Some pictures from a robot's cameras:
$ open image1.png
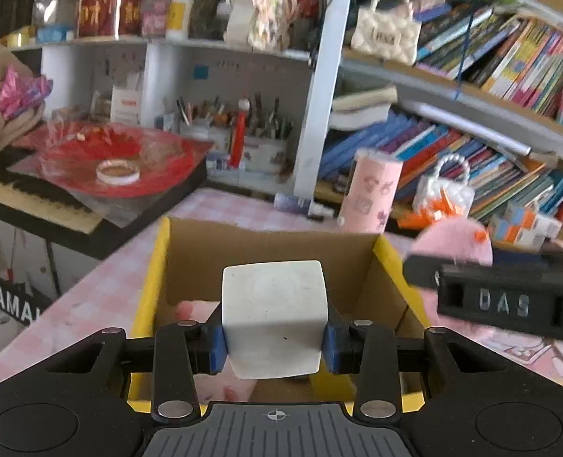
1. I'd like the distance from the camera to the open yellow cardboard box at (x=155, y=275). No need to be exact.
0.26m.
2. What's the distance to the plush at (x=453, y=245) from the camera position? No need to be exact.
0.17m.
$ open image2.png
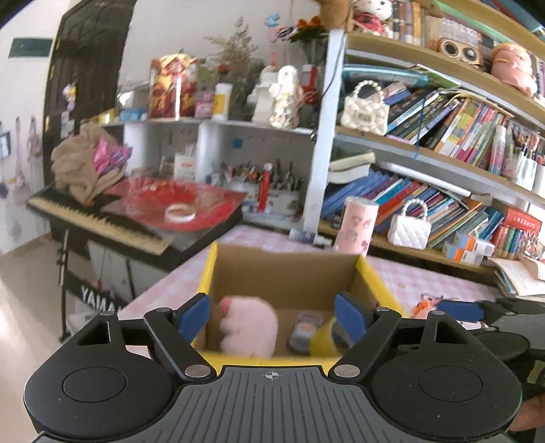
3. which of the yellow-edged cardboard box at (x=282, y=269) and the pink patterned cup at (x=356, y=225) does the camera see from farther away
The pink patterned cup.
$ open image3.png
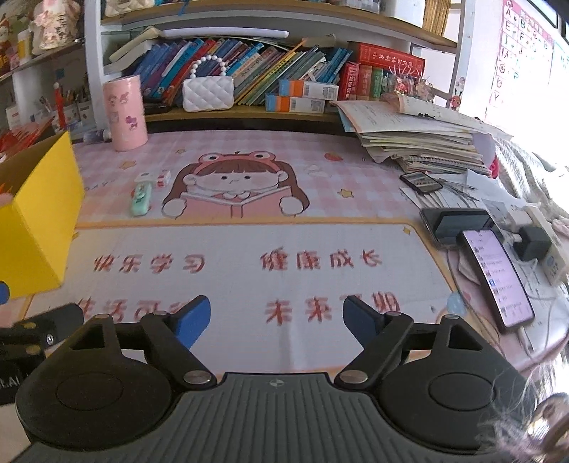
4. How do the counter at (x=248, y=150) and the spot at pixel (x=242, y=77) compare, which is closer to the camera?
The counter at (x=248, y=150).
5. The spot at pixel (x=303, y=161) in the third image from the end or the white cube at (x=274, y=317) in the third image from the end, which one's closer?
The white cube at (x=274, y=317) in the third image from the end.
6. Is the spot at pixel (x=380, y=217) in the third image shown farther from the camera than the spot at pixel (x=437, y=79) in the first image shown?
No.
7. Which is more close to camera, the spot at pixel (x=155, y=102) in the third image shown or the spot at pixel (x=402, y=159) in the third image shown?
The spot at pixel (x=402, y=159) in the third image shown.
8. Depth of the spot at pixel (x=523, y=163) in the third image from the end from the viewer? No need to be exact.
0.64m.
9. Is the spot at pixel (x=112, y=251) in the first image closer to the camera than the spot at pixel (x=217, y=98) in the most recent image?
Yes.
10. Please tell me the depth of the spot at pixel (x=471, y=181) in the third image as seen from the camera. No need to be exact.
0.43m.
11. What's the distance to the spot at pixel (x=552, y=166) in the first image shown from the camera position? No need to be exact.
0.67m.
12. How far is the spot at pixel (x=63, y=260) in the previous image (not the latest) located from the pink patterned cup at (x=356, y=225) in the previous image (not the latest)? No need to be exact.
1.26m.
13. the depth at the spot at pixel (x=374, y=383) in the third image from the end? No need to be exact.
0.07m.
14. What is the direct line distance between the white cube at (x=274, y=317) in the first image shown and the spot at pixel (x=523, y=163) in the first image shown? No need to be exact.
0.79m.
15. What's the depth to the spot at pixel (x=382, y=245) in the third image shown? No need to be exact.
0.31m.
